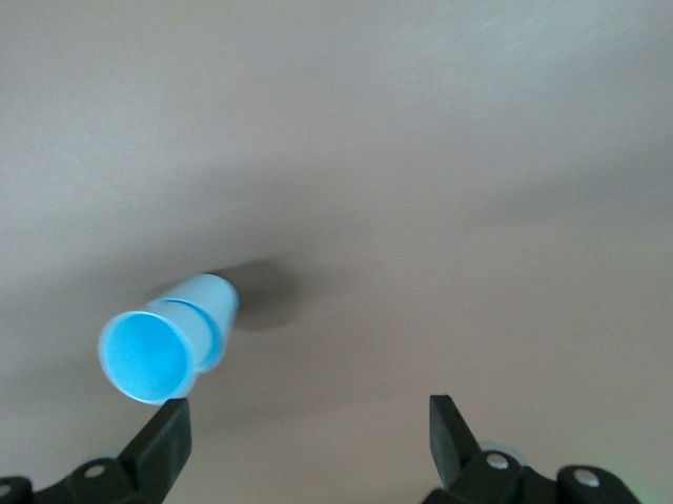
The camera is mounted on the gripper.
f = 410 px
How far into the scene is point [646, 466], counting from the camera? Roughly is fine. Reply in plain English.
47 cm, roughly.

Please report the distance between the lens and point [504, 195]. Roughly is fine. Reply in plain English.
Its depth is about 38 cm.

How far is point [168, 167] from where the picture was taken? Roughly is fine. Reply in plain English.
About 38 cm from the camera.

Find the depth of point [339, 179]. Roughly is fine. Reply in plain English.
I'd estimate 37 cm.

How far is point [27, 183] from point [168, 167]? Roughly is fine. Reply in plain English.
That's roughly 14 cm.

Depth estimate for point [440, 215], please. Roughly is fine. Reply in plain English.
That's 38 cm.

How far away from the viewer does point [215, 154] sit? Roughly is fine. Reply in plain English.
Maybe 37 cm.

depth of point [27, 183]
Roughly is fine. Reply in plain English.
About 39 cm.

